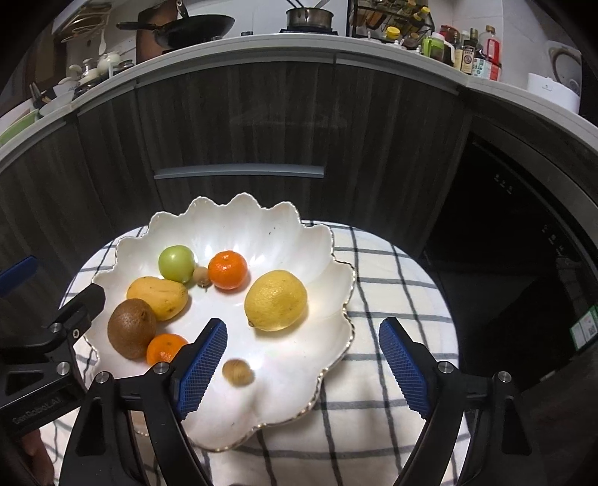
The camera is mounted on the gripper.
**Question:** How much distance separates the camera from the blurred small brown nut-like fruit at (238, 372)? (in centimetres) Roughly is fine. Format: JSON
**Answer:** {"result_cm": 19}

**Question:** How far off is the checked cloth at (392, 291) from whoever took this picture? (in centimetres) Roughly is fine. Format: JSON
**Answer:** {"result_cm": 28}

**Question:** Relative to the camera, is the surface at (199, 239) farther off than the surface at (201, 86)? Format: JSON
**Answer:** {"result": false}

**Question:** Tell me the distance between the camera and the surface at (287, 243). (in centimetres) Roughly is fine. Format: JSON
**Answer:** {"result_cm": 28}

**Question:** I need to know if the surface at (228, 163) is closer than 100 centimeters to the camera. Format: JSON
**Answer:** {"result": true}

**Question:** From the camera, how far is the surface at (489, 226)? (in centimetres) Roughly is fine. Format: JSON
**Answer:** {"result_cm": 44}

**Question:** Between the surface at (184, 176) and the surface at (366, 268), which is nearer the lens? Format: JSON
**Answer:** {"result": "surface at (366, 268)"}

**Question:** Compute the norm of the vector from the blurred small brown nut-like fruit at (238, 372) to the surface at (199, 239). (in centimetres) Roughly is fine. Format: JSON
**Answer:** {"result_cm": 18}

